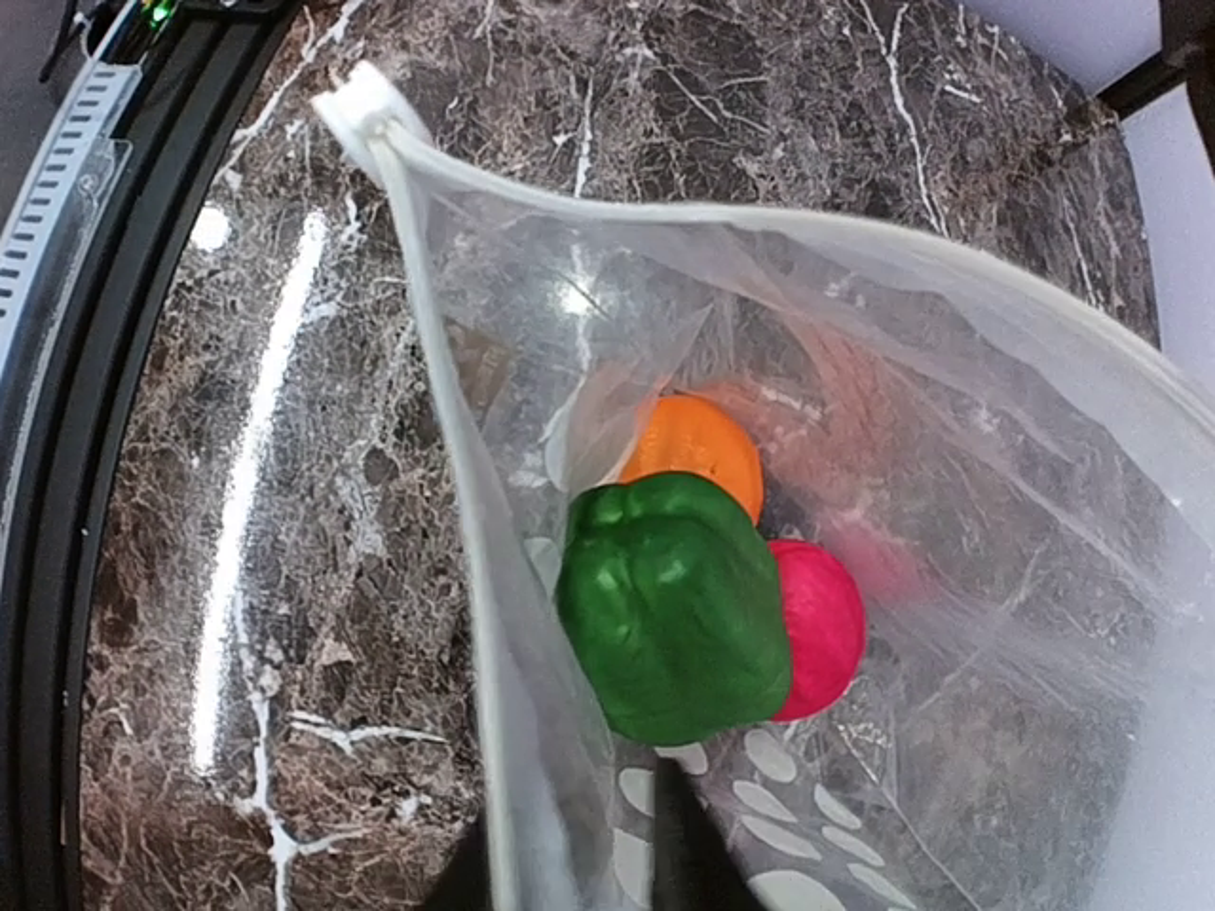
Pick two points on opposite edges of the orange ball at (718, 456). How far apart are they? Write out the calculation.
True size ≈ 4.9 cm
Edge pixels: (645, 434), (759, 469)
Size in the image = √((759 - 645)² + (469 - 434)²) = 119 px
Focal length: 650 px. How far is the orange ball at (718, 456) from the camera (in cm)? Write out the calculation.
Distance = focal length × true size / size in the image = 650 × 4.9 / 119 = 26.8 cm
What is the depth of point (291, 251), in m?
0.279
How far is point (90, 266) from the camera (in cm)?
25.4
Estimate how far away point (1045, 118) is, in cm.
41.7
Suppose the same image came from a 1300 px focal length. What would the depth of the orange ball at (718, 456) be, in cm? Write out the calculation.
Distance = focal length × true size / size in the image = 1300 × 4.9 / 119 = 53.5 cm
